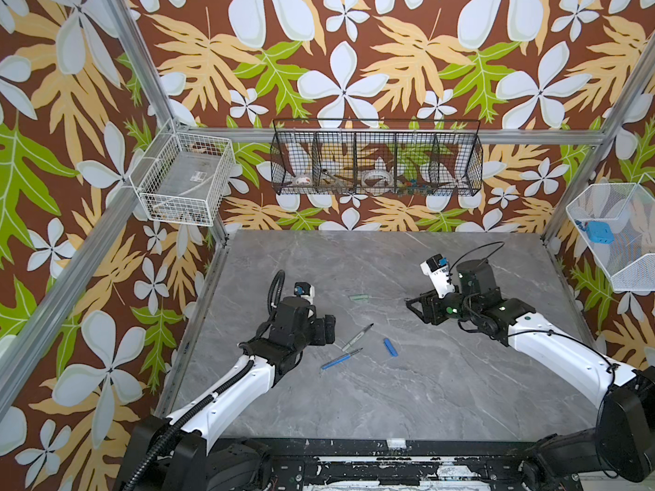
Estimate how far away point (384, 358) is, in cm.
94.1
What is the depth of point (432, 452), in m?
0.810
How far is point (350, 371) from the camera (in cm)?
91.7
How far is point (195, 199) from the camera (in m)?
0.774
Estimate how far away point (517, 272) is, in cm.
113.5
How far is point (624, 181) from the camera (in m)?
0.899
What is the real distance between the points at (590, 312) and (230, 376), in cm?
103.3
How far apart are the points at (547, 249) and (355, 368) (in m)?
0.842
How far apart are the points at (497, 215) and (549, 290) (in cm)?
30.8
